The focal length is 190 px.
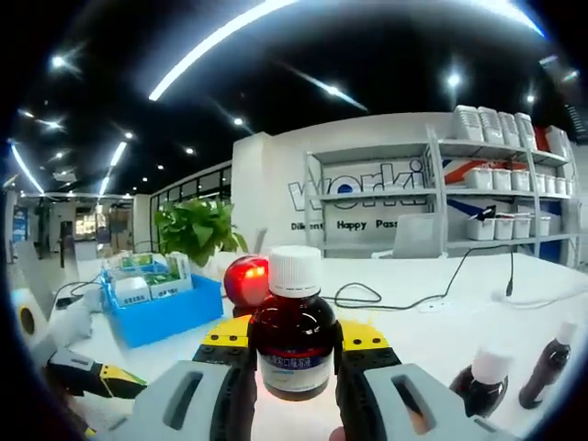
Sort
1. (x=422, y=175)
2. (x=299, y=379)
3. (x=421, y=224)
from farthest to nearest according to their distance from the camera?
(x=422, y=175), (x=421, y=224), (x=299, y=379)

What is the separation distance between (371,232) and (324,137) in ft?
5.213

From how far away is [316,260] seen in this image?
0.298ft

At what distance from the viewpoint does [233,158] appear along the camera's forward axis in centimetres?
329.7

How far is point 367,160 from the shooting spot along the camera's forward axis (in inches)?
95.83

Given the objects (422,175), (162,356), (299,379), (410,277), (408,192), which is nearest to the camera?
(299,379)

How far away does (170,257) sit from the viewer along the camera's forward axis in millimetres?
358

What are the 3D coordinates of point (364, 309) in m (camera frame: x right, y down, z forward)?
(0.134, 0.178, 0.377)

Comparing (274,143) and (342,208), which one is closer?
(342,208)

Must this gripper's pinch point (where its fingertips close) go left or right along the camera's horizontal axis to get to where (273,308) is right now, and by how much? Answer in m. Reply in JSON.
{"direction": "left", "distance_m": 0.026}

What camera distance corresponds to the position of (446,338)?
0.667 feet

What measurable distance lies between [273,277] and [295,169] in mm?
3036

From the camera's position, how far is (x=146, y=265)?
45.1 cm

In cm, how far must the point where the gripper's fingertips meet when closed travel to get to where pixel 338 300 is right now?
34.1

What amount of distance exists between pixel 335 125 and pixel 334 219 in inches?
57.09

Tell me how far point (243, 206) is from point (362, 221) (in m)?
1.933

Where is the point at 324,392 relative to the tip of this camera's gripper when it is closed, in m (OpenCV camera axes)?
(0.014, 0.129, 0.028)

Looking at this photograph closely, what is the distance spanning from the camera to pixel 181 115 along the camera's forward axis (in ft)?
7.757

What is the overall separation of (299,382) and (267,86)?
284.8 cm

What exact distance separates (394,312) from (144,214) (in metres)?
7.531

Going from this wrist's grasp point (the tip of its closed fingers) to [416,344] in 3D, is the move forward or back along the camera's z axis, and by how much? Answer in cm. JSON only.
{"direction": "forward", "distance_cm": 9.0}

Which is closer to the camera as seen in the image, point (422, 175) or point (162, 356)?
point (162, 356)

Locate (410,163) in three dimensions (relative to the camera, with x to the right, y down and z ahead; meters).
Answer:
(1.440, -0.835, 2.208)

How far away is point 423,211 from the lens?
2.156 meters

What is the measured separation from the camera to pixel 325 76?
188.3cm

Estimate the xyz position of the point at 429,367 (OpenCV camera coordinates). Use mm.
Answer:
(161, 179, 156)

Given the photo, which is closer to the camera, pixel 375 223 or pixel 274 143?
pixel 375 223
